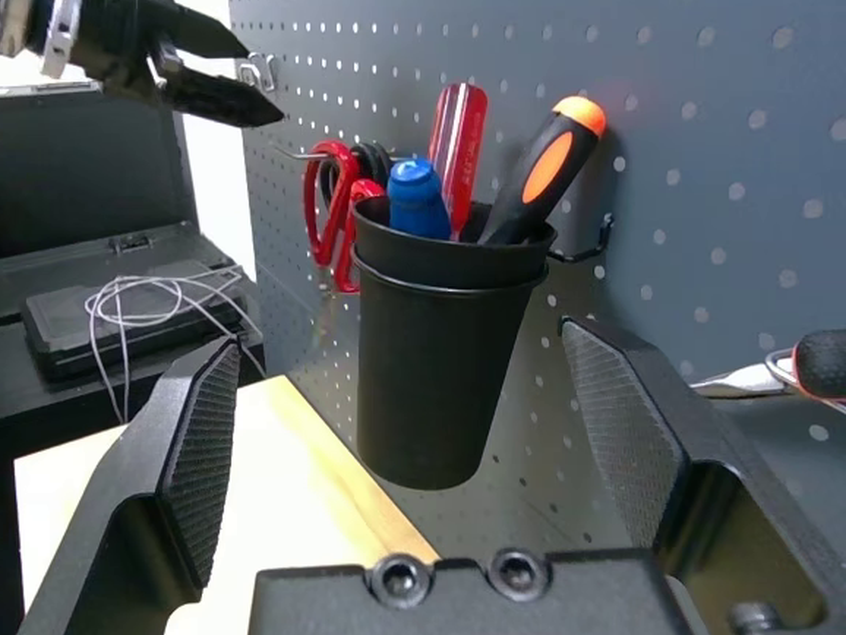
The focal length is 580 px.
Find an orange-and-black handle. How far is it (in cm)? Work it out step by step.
Location: (548, 166)
Endpoints: (519, 160), (564, 190)
Apparent size = sqrt((564 - 519)^2 + (190 - 160)^2) = 54 px
Real size ≈ 2.0 cm
Distance from the camera = focal length * real size / apparent size = 580 * 2.0 / 54 = 21.5 cm
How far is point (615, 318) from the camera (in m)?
0.241
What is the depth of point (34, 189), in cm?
114.0
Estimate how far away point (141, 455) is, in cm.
8.7
